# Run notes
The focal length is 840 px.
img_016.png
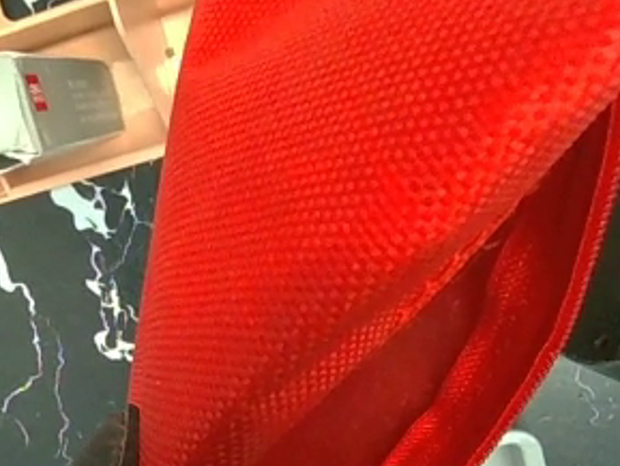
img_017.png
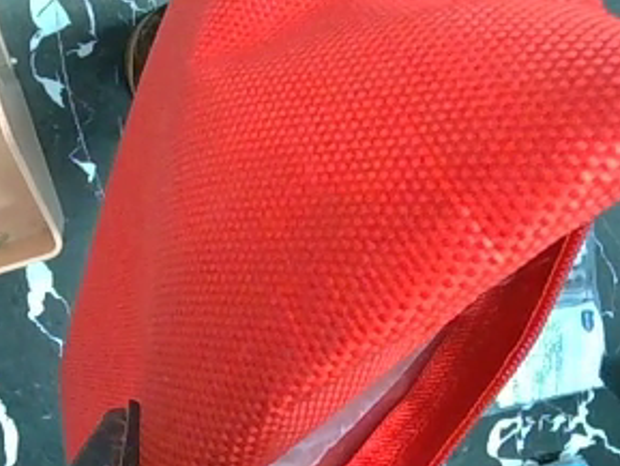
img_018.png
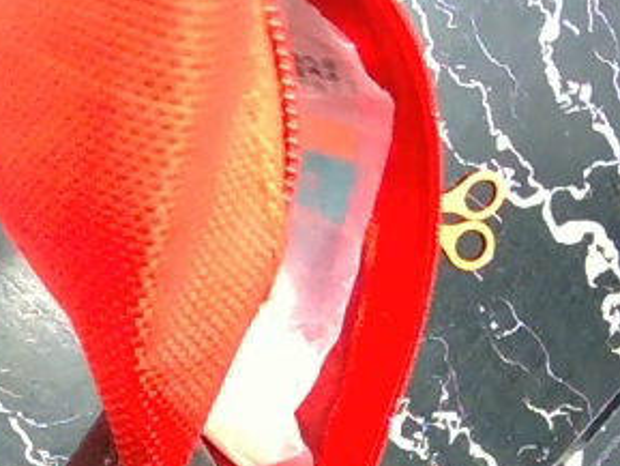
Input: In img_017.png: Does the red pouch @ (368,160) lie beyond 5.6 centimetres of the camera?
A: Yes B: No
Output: A
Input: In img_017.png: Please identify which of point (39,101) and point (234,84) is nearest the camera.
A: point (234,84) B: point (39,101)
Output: A
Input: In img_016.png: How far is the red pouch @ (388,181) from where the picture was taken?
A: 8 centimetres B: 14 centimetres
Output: A
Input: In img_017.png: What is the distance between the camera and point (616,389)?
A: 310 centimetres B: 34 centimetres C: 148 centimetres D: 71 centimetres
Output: B
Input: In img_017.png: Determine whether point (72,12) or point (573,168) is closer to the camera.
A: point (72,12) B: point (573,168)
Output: B
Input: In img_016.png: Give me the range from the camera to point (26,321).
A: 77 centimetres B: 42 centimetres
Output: B
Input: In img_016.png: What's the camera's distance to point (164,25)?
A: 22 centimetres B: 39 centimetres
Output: B
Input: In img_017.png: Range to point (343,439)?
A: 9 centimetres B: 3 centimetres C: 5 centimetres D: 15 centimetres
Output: D
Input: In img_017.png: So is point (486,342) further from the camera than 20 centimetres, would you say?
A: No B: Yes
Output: A
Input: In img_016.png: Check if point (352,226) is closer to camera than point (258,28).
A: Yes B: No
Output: A
